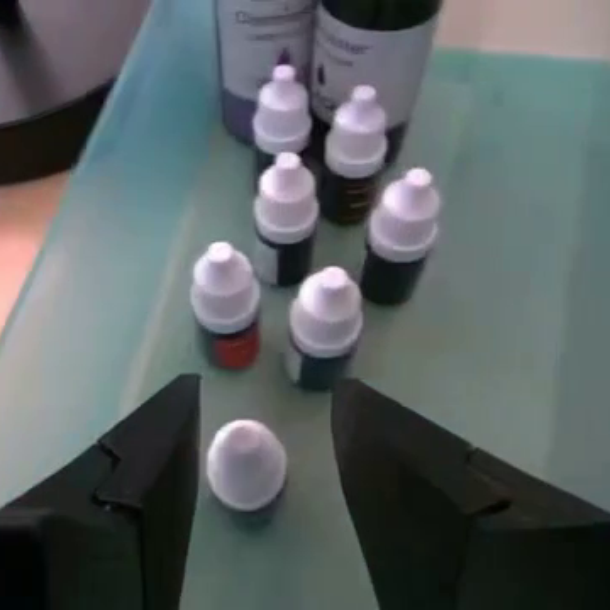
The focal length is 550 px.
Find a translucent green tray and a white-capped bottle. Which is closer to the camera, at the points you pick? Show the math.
Translucent green tray: at (551, 348), depth: about 16.3 cm
White-capped bottle: at (326, 307), depth: about 13.1 cm
Compare the depths: 13.1 < 16.3
Answer: white-capped bottle
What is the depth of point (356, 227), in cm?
18.9
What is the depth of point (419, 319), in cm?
17.1
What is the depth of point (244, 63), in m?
0.181
